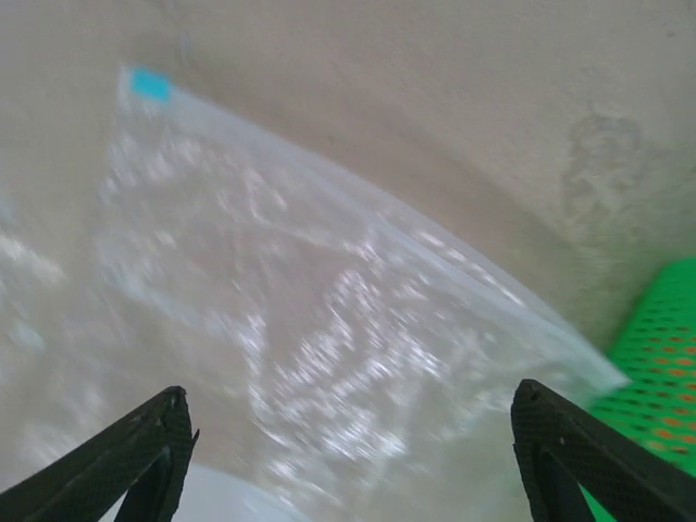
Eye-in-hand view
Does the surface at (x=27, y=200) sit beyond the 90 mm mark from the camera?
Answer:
Yes.
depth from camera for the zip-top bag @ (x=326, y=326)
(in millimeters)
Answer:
It's 226 mm away.
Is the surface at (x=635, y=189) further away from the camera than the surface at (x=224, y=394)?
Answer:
Yes.
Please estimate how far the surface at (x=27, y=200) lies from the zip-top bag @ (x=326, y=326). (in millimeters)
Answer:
Approximately 147 mm.
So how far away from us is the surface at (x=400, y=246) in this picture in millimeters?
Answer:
The surface at (x=400, y=246) sits about 230 mm away.
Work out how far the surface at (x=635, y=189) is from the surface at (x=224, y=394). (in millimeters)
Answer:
It comes to 278 mm.
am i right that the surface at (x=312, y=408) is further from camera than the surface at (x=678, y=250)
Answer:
No.
